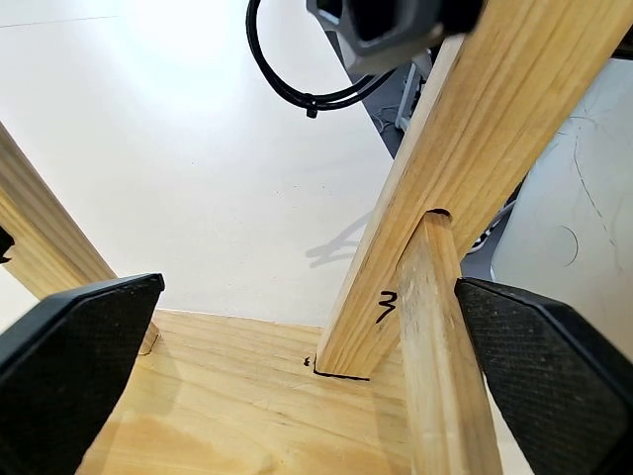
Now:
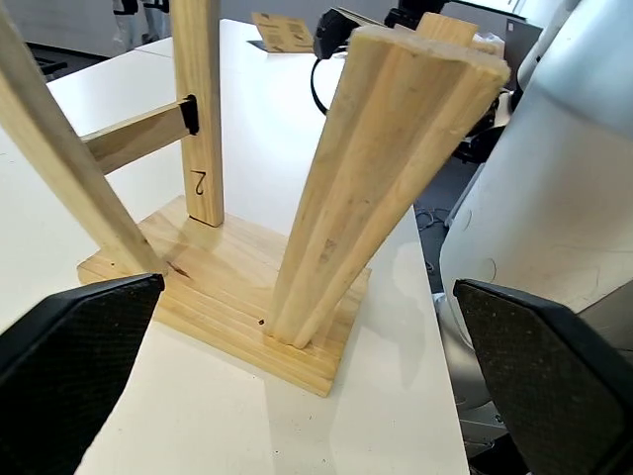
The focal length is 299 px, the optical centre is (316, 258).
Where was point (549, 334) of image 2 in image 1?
on the gripper
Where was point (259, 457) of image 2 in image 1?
out of view
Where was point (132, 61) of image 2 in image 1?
out of view
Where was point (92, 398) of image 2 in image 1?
on the gripper
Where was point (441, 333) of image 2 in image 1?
hidden
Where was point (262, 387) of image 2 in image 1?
out of view
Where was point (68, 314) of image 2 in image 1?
on the gripper
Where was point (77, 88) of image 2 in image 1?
out of view
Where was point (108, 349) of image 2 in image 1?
on the gripper
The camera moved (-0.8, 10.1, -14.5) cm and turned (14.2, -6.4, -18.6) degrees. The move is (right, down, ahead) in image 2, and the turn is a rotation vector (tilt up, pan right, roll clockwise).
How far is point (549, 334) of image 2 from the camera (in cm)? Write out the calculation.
In image 1: it moves with the camera, so can't triangulate
Depth by eye ≈ 6.2 cm
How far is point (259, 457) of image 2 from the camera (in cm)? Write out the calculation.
In image 1: out of view, so can't triangulate
Depth by eye ≈ 19.7 cm
